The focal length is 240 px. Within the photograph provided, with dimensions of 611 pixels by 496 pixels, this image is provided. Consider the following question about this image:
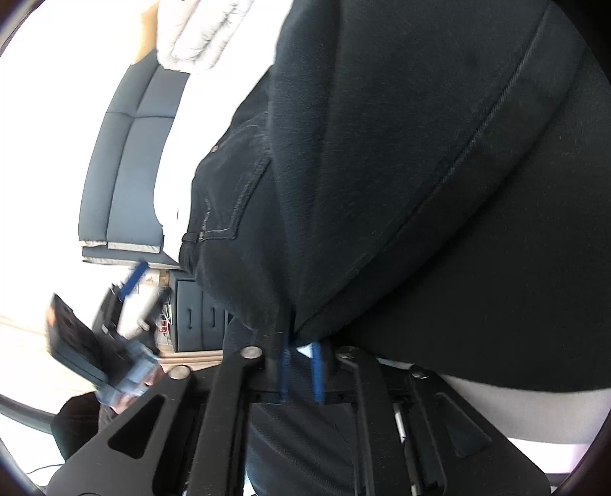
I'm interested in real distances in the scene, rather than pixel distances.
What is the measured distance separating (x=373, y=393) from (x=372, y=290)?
0.036 meters

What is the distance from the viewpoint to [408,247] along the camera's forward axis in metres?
0.069

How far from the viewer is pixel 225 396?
5.8 centimetres

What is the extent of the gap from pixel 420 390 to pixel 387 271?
4.5 cm

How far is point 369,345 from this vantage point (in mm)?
90

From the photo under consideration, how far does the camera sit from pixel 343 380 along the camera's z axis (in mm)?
76

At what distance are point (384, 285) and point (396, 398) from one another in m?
0.043

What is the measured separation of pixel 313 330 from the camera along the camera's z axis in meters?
0.096

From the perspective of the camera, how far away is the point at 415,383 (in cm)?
6.5

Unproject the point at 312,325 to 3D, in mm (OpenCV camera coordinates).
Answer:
(8, 33, 96)

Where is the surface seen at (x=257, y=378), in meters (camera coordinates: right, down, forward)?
(-0.013, 0.047, 0.074)

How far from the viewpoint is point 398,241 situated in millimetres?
69

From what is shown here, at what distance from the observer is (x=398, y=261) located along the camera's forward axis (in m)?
0.073

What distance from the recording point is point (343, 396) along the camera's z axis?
0.072m

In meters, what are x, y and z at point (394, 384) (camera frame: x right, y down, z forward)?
(0.037, 0.050, 0.070)

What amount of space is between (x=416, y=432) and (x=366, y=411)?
0.022m
